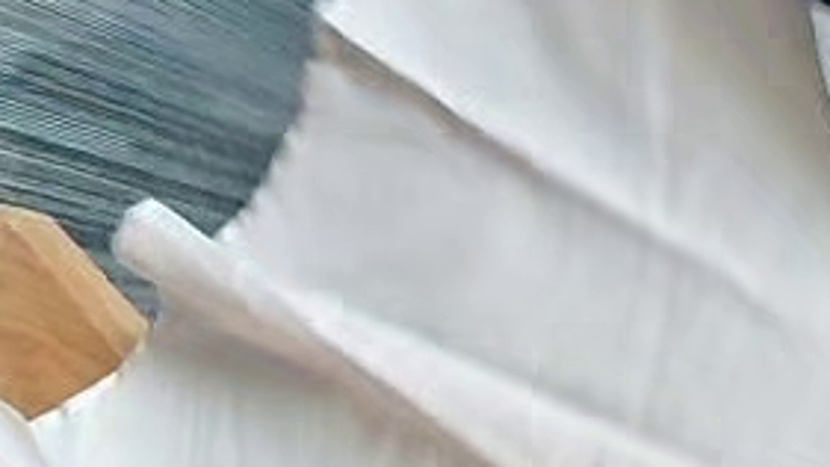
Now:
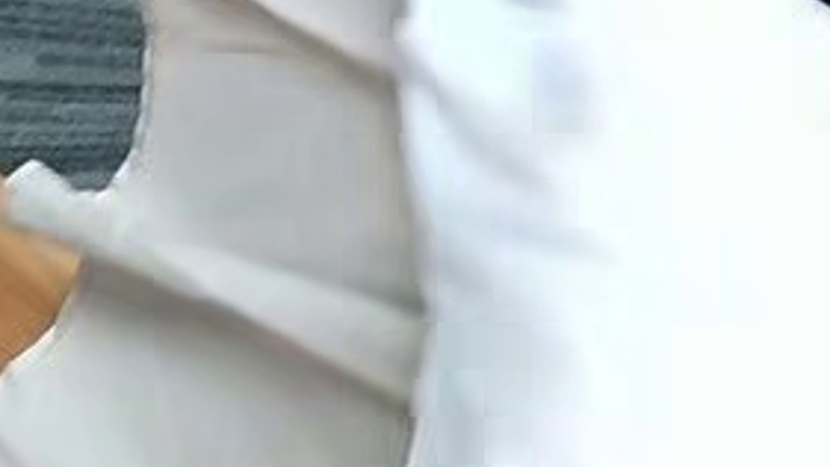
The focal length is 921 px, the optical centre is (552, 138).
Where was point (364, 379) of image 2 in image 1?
[469, 447]
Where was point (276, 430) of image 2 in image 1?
out of view
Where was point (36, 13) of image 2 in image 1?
[148, 101]
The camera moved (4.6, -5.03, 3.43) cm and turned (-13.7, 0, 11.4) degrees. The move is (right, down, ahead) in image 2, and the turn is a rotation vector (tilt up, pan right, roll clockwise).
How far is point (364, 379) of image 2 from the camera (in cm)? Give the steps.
In image 1: (469, 447)
Lens distortion: small
Corrected for the turn = (469, 447) rotated by (13.7, 0, -11.4) degrees = (512, 227)
Shift in y = 227 − 379 = -152 px
Pixels from centre = 227 − 138 = 89 px
Depth = (focal length × move down − pixels from centre × move ahead) / shift = (921 × (-5.03) − 89 × 3.43) / (-152) = (-4632.63 − 305.27) / (-152) = -4937.9 / (-152) = 32.5 cm
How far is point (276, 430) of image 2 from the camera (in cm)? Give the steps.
In image 1: out of view, so can't triangulate
Estimated depth ≈ 36.0 cm
